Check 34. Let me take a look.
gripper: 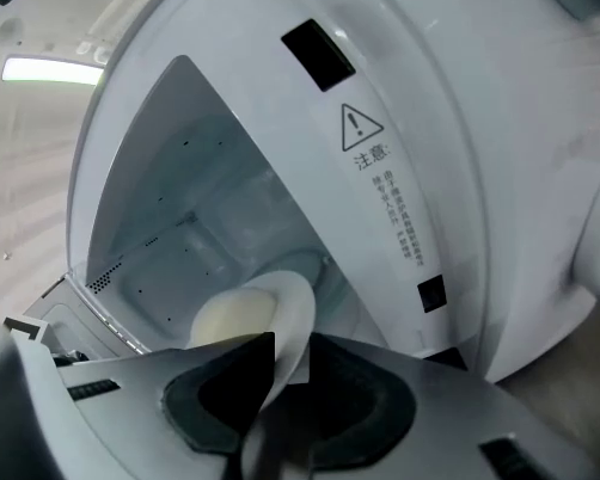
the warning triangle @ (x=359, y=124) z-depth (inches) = 2
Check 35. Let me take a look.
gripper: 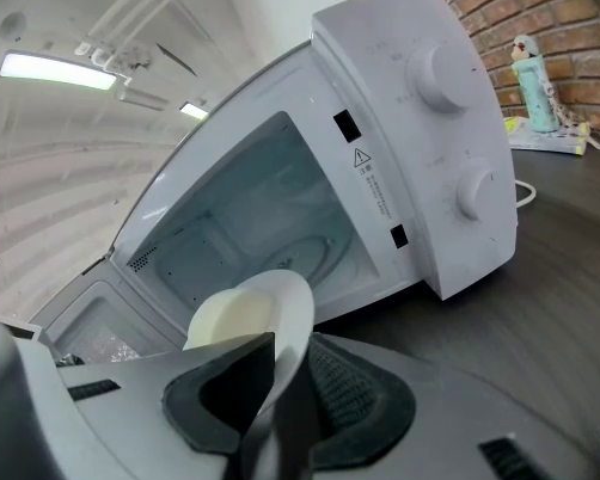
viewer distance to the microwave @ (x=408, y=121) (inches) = 3
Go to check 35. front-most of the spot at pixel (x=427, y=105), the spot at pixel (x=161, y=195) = spot at pixel (x=427, y=105)
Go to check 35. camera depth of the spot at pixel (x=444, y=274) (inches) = 5
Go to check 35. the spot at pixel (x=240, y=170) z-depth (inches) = 13
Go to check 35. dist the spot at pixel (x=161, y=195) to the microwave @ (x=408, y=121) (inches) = 8
